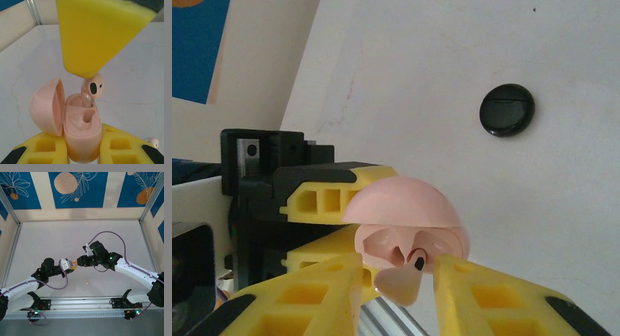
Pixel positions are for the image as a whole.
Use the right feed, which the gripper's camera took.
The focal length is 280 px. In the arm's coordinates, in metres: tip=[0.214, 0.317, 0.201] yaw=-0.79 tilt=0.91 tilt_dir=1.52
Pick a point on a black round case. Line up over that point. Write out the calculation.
Black round case: at (508, 109)
Where the gripper would land: (398, 266)
Offset right in the image ≈ -0.016 m, ignoring height (the point only appears right of the landing spot because of the viewpoint)
Offset up in the image ≈ 0.110 m
Image right, in the arm's axes = (cos(yaw), sin(yaw)) = (cos(-0.79), sin(-0.79)) = (0.704, -0.710)
Image up, in the arm's axes = (-sin(yaw), cos(yaw)) = (0.710, 0.704)
Move = offset right · image right + offset up · image up = -0.016 · (0.704, -0.710) + 0.110 · (0.710, 0.704) = (0.067, 0.089) m
Goal = tip + move = (0.214, 0.317) + (0.067, 0.089) = (0.281, 0.406) m
Distance to move = √(0.067² + 0.089²) = 0.111 m
Lined up before the move (within 0.02 m)? 0.111 ≥ 0.02, so no
